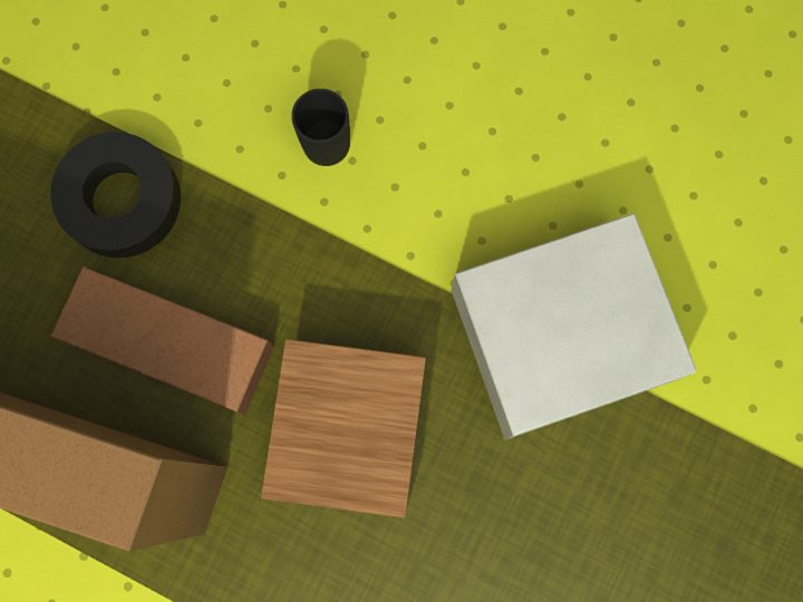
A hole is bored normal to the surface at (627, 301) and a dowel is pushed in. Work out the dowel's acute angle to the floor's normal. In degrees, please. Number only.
0

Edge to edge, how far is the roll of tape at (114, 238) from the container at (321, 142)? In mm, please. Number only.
72

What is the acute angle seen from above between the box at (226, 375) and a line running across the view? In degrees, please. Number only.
22

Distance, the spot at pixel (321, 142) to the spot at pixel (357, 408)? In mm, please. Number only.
141

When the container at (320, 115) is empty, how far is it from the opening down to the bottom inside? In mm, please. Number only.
41

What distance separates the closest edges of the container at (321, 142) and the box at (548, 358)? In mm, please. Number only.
95

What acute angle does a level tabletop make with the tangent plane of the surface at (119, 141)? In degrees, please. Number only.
0

